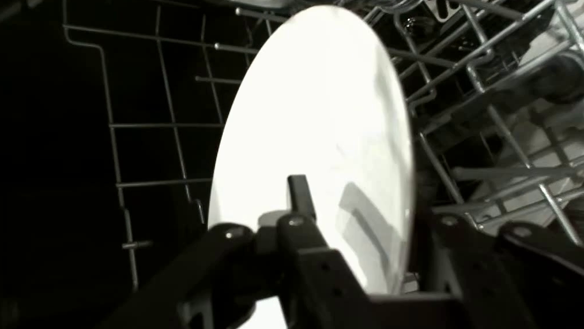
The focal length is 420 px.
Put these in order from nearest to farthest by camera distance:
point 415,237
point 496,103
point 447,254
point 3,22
point 447,254, point 415,237, point 496,103, point 3,22

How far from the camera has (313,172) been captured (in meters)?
0.21

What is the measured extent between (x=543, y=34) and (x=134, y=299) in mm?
255

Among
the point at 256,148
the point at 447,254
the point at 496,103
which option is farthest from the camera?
the point at 256,148

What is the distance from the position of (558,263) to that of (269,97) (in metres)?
0.18

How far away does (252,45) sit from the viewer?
469mm

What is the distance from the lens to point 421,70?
0.957ft

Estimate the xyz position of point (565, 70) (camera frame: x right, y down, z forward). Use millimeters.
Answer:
(135, -46, 215)

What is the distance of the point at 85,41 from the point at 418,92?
301 millimetres

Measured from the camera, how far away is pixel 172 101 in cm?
41.3

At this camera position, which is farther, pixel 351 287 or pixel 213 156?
pixel 213 156

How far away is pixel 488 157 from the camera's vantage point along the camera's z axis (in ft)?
0.90

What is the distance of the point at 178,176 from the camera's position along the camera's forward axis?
1.252 ft

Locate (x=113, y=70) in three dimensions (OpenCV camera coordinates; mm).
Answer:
(-168, -88, 391)

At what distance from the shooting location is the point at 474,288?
0.305ft

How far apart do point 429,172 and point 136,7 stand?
0.33 m

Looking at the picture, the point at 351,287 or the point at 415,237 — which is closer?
the point at 351,287

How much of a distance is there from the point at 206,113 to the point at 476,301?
36.9cm

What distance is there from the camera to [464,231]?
0.13m

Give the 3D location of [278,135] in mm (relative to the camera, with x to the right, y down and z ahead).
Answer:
(-8, -17, 246)

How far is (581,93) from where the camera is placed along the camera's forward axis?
22.6cm

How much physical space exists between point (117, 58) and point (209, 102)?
3.83 inches

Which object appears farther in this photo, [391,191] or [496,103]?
[496,103]
